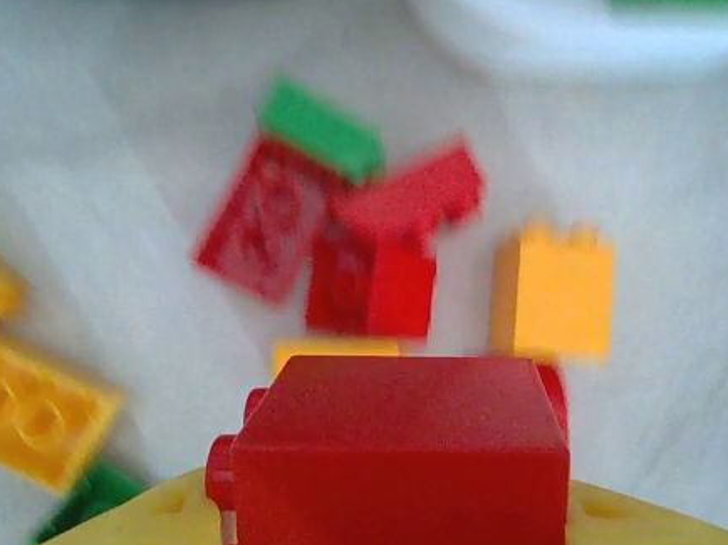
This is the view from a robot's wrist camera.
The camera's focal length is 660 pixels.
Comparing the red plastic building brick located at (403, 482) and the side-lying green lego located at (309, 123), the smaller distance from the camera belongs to the red plastic building brick.
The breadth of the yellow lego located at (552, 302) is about 1.5 inches.
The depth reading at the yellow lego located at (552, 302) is 8.2 inches.
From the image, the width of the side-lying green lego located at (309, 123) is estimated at 0.7 inches.
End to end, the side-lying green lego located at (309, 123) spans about 1.6 inches.
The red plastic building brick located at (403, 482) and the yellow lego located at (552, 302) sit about 6.0 inches from each other.
